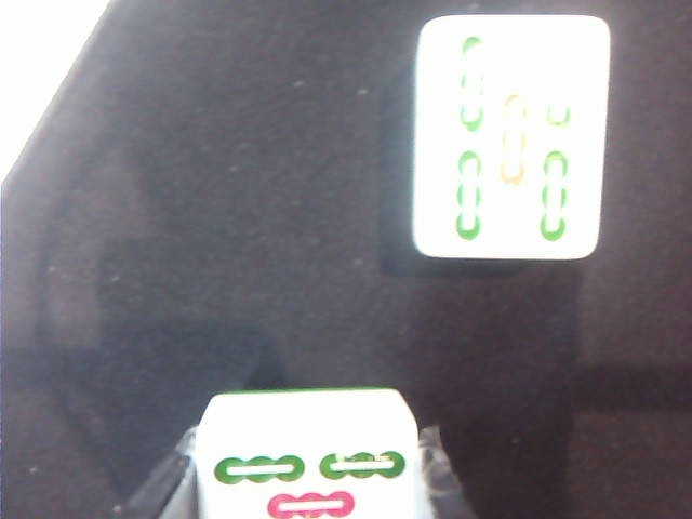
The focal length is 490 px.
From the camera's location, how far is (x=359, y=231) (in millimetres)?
119

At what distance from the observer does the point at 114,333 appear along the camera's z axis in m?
0.12

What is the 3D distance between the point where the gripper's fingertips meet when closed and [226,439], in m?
0.02

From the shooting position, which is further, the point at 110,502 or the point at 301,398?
the point at 110,502

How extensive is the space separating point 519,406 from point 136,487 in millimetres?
101

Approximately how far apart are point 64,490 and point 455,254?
12.0 centimetres

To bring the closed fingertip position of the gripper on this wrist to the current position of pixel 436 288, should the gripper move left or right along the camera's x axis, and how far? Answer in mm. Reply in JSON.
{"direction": "right", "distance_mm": 29}

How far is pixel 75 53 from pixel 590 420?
0.15 metres

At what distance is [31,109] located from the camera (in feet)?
0.39

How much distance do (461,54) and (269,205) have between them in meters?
0.06

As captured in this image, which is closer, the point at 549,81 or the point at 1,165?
the point at 549,81

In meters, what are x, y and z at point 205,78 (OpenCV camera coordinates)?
(-0.035, -0.043, 0.117)

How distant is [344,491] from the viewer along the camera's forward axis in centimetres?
9.7

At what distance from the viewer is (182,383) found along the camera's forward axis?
0.410 ft

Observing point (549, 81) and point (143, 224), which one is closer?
point (549, 81)

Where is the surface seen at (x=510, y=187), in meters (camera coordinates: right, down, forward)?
(0.030, -0.014, 0.094)

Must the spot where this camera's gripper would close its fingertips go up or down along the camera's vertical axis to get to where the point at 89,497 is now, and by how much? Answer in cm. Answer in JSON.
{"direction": "down", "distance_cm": 2.5}

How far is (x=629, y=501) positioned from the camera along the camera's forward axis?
0.12 metres

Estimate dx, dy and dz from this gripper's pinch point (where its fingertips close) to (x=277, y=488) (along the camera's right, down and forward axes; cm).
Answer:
(-0.6, 0.6, 0.1)

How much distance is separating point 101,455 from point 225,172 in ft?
0.27

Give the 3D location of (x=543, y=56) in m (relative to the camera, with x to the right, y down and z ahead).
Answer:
(0.035, -0.038, 0.091)

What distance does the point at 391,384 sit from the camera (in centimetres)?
12.3

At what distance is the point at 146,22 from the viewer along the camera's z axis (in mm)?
116

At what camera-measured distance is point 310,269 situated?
120 millimetres

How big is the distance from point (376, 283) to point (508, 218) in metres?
0.04
